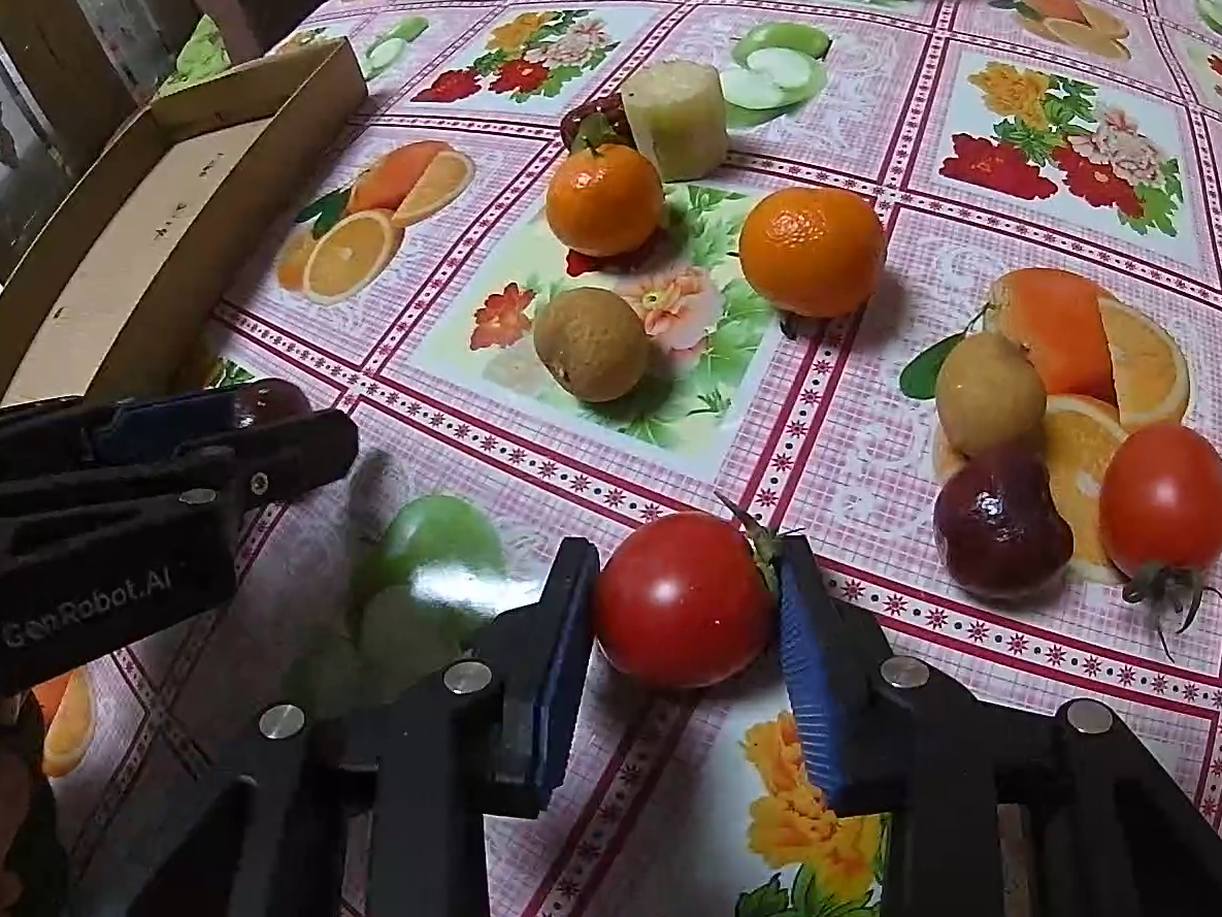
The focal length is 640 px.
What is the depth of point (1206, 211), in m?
0.166
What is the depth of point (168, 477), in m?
0.092
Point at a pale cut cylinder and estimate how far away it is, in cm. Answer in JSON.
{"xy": [676, 120], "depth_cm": 18.4}
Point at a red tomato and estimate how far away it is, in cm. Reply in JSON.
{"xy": [685, 599], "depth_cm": 10.2}
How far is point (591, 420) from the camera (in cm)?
15.7
